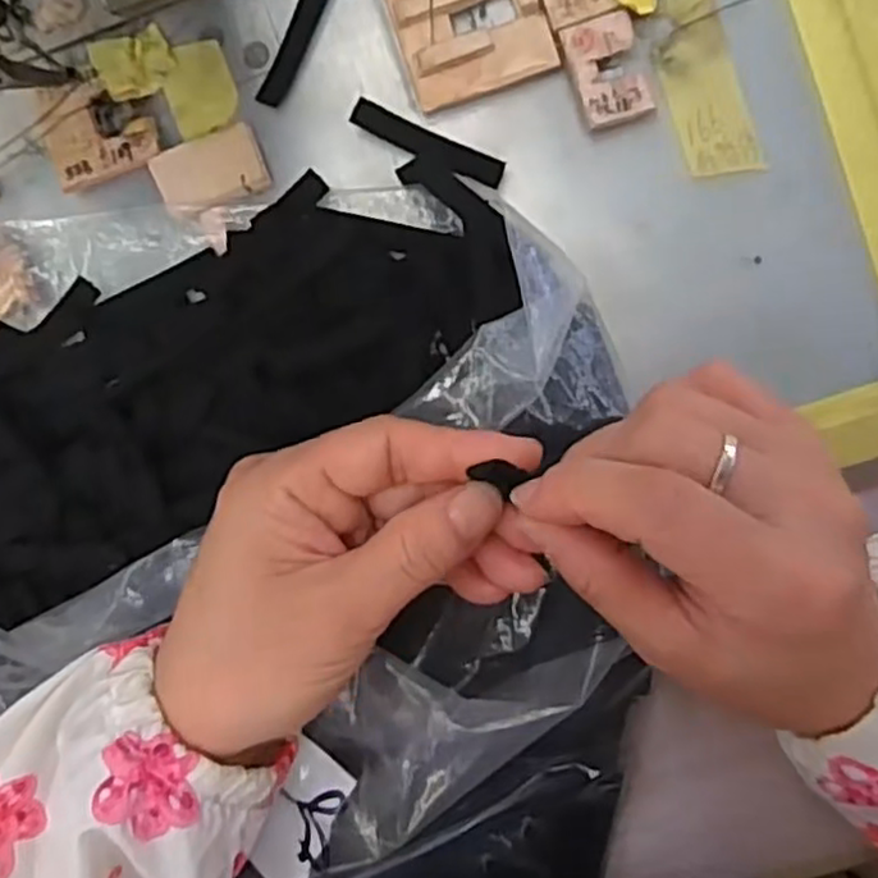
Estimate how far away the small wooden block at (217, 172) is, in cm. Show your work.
Edge pixels: (158, 190), (261, 152)
Actual span ≈ 3.8 cm
Span in the image = √((261 − 158)² + (190 − 152)²) = 110 px
Focal length ≈ 830 px
Depth = focal length × actual span ÷ span in the image = 830 × 3.8 ÷ 110 = 28.7 cm
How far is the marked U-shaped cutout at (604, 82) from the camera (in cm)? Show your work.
Edge pixels: (590, 19), (622, 123)
Actual span ≈ 3.7 cm
Span in the image = √((622 − 590)² + (123 − 19)²) = 109 px
Depth = focal length × actual span ÷ span in the image = 830 × 3.7 ÷ 109 = 28.2 cm
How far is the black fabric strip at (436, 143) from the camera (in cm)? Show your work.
Edge pixels: (353, 110), (501, 178)
Actual span ≈ 5.5 cm
Span in the image = √((501 − 353)² + (178 − 110)²) = 163 px
Depth = focal length × actual span ÷ span in the image = 830 × 5.5 ÷ 163 = 28.0 cm
